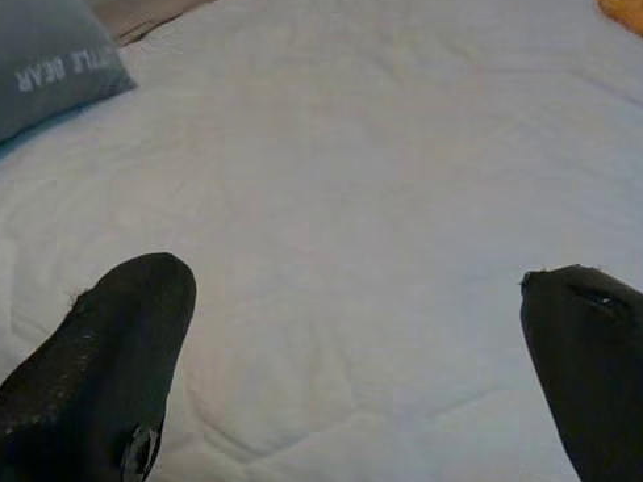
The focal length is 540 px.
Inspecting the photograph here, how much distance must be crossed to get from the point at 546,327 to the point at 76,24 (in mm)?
729

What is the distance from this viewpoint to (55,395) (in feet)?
0.197

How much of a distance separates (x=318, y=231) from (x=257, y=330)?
4.72 inches

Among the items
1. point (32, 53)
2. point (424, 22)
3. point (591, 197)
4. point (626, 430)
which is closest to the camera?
point (626, 430)

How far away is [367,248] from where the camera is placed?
0.466 metres

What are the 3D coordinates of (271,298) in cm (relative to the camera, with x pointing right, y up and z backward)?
(-3.9, -4.7, -42.5)

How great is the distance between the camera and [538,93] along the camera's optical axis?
0.689 m

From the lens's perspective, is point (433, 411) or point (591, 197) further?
point (591, 197)

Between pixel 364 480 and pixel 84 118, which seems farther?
pixel 84 118

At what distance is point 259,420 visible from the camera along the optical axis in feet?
1.209

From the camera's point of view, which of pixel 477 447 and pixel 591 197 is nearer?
pixel 477 447

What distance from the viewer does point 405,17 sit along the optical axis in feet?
3.079

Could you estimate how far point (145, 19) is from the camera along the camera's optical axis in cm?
96.7

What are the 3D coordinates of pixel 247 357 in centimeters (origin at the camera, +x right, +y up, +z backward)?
(-5.4, -8.6, -39.1)

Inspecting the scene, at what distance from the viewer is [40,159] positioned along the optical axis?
1.937 feet

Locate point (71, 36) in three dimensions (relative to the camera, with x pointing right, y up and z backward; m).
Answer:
(-0.309, 0.253, -0.656)

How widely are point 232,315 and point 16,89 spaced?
0.409 meters

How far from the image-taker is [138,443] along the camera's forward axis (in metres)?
0.075

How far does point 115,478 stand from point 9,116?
0.658 m

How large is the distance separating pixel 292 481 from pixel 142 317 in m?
0.314

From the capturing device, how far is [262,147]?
60.2 cm

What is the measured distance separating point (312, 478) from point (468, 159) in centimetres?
36.7

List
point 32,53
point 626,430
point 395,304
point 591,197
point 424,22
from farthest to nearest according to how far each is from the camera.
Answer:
point 424,22 > point 32,53 > point 591,197 > point 395,304 > point 626,430
